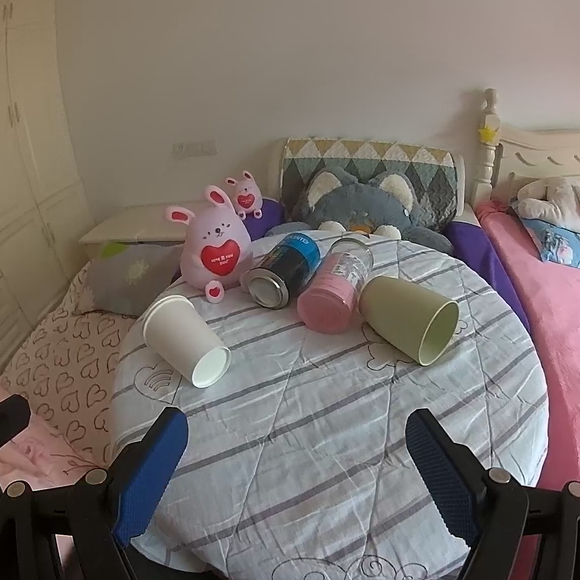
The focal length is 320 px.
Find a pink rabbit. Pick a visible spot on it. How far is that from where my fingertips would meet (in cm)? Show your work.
Where the fingertips would meet: at (297, 416), depth ≈ 12.9 cm
Pink rabbit: at (215, 250), depth ≈ 42.2 cm
Ahead = object depth - fingertip depth = 42.2 - 12.9 = 29.3 cm
Right of the fingertips ≈ -11.2 cm
Down from the fingertips ≈ -14.7 cm
Total distance = √(ahead² + right² + down²) = √(29.3² + (-11.2)² + (-14.7)²) = 34.6 cm
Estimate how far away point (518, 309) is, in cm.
61.7
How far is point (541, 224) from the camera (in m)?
0.814
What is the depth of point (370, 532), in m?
0.207
